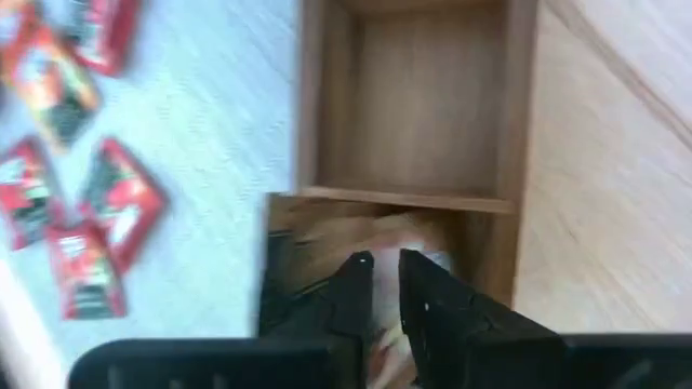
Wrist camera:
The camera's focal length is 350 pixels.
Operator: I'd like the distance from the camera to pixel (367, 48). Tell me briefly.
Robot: 160 mm.
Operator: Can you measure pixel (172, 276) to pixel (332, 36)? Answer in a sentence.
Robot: I'd say 180 mm.
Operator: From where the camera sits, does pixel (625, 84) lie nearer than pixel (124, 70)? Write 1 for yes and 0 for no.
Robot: 1
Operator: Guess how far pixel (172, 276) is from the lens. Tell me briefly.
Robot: Around 225 mm.
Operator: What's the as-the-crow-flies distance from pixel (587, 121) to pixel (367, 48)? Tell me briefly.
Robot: 96 mm
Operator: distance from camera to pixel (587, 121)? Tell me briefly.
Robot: Estimated at 134 mm.
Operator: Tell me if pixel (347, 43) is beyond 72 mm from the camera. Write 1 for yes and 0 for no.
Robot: 1
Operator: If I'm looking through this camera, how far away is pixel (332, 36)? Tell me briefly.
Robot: Maybe 136 mm.
